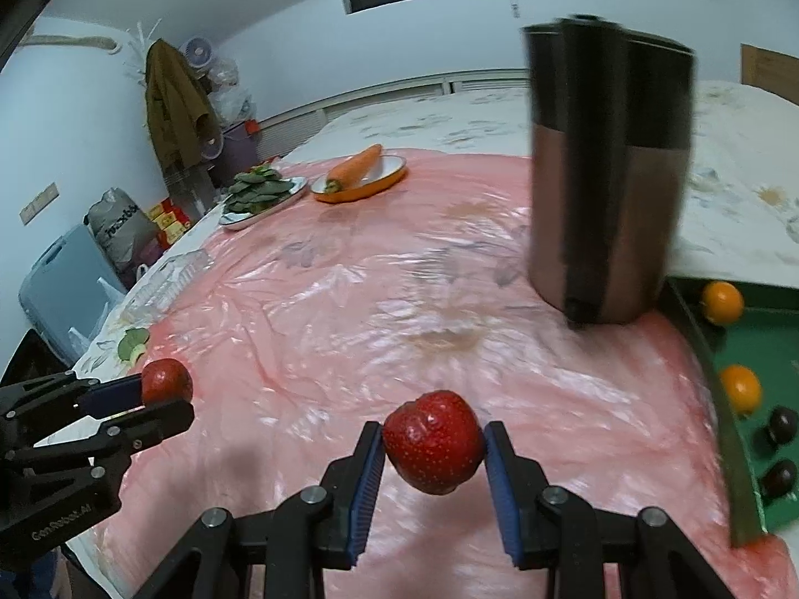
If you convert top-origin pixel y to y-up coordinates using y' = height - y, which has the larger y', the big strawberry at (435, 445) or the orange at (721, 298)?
the orange

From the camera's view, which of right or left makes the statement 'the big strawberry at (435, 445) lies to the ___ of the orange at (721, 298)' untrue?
right

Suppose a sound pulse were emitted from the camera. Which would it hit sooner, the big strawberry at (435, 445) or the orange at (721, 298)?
the big strawberry

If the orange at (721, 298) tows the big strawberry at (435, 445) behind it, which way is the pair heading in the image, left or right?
right

